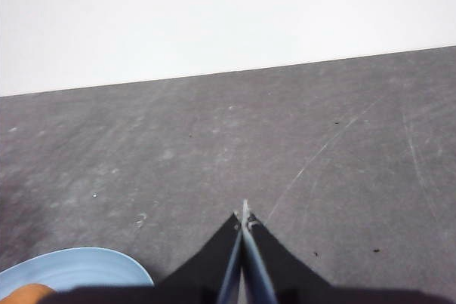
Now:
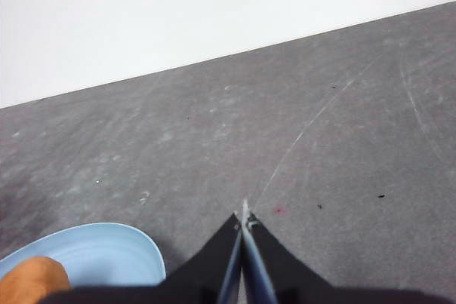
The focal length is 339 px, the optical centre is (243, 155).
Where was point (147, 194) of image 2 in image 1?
[144, 216]
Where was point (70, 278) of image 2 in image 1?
hidden
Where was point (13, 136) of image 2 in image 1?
[10, 131]
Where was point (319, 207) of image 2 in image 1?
[315, 254]
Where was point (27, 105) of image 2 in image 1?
[26, 98]
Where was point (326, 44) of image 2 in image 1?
[332, 73]
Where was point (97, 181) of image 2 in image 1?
[94, 195]
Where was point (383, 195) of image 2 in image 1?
[377, 250]
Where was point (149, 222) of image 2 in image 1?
[144, 248]
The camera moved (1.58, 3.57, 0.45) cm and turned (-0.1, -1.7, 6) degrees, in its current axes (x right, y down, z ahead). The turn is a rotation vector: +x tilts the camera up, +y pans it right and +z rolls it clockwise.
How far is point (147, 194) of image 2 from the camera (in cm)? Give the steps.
Match in image 1: (144, 216)
Lens distortion: small
Corrected for the turn = (144, 216) rotated by (0.1, 1.7, -6) degrees = (162, 224)
Parallax in y = 224 - 194 = 30 px
Pixels from centre = 224 - 155 = 69 px
Depth = (focal length * move down - pixels from centre * move ahead) / parallax = (339 * 3.57 - 69 * 0.45) / 30 = (1210.23 - 31.05) / 30 = 1179.18 / 30 = 39.3 cm
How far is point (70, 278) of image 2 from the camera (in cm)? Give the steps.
Match in image 1: hidden, so can't triangulate
Estimated depth ~ 30.3 cm
